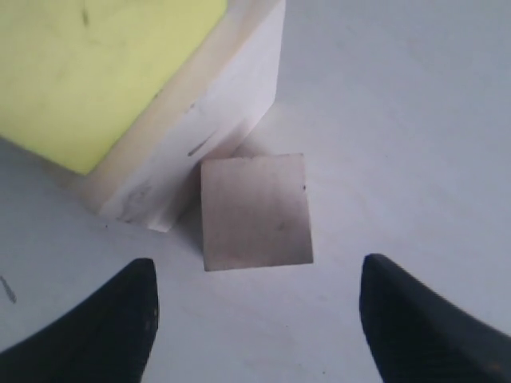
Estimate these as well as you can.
What vertical correction in the tool frame aligns the tool tip with the small pale wood cube? [m]
Answer: up 0.011
How deep is the small pale wood cube relative to the fingertips, in the gripper's pointing direction? [m] Just the number.
Answer: 0.024
